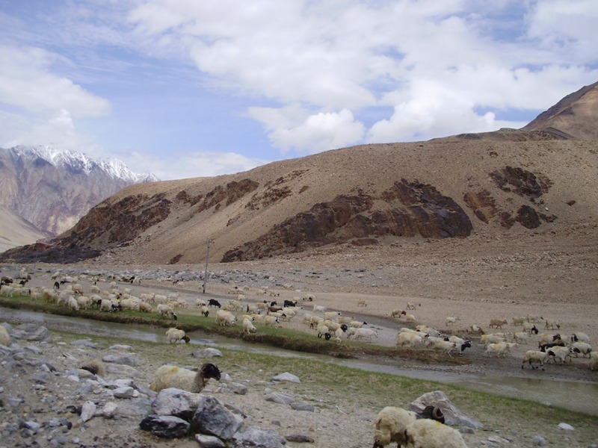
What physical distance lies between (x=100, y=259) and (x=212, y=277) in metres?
34.9

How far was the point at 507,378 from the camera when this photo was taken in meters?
18.9

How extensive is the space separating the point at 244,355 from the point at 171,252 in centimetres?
5990

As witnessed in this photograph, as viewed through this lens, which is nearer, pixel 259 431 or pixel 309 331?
pixel 259 431

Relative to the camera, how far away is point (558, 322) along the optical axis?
30656 mm

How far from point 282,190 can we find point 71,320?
5653cm

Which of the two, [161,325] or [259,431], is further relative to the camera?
[161,325]

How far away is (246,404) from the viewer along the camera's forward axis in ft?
36.4

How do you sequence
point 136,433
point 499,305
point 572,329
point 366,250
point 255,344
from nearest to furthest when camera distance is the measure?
point 136,433, point 255,344, point 572,329, point 499,305, point 366,250

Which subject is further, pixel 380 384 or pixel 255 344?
pixel 255 344

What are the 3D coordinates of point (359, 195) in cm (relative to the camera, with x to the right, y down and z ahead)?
(810, -388, 7188)

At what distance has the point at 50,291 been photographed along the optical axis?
2852cm

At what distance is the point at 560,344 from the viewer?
77.5ft

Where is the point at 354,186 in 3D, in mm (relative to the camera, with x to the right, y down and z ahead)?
(7728, -5238, 74062)

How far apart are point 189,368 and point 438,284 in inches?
1352

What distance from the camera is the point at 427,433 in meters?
8.20

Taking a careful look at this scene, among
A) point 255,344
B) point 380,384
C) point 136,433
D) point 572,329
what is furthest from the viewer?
point 572,329

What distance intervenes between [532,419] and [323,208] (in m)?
57.4

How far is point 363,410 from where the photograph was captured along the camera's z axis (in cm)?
1214

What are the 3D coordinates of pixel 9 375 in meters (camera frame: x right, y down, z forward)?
(-4.77, 2.49, 8.80)

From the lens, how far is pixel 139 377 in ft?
41.3

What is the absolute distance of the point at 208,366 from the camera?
10633mm

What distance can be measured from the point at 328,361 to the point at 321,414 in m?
8.79
